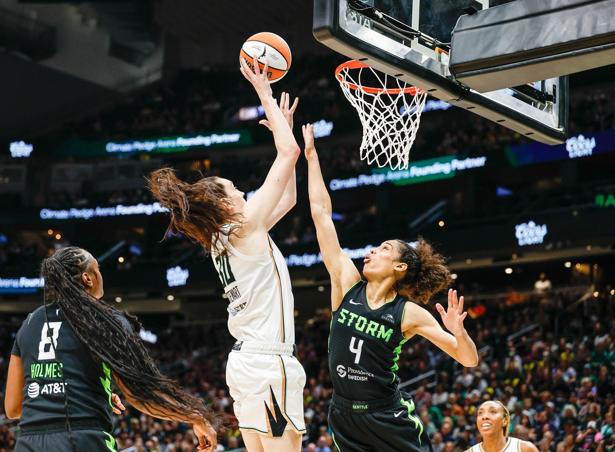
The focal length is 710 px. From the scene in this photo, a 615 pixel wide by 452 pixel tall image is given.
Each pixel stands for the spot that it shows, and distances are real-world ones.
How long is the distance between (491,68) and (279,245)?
59.9 ft

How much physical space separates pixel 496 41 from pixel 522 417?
9403 mm

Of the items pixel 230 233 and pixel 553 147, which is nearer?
pixel 230 233

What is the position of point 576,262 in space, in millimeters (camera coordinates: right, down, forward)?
(7820, 1048, 20531)

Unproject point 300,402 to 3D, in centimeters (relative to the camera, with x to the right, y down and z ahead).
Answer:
(-3, 92, 368)

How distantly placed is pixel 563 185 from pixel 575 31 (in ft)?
50.3

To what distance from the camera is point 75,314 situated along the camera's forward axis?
3055mm

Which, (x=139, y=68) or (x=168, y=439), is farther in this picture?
(x=139, y=68)

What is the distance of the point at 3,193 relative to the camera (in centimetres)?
2714

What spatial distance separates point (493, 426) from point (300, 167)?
18.1 meters

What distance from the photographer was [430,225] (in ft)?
63.1

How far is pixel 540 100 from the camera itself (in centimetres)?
500

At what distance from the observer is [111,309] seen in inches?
126

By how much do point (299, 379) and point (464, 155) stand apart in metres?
16.3

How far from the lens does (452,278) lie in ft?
15.0

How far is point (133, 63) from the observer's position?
2889cm

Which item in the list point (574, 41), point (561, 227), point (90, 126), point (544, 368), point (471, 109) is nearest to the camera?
point (574, 41)

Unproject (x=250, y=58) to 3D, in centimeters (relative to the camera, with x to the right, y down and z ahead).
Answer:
(-38, -111, 467)

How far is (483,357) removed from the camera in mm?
15898

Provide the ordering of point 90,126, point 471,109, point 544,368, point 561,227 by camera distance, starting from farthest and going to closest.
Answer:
point 90,126
point 561,227
point 544,368
point 471,109

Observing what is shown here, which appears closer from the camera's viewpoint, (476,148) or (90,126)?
(476,148)

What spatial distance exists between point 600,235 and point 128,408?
40.6 ft

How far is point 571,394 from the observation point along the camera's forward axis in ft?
41.1
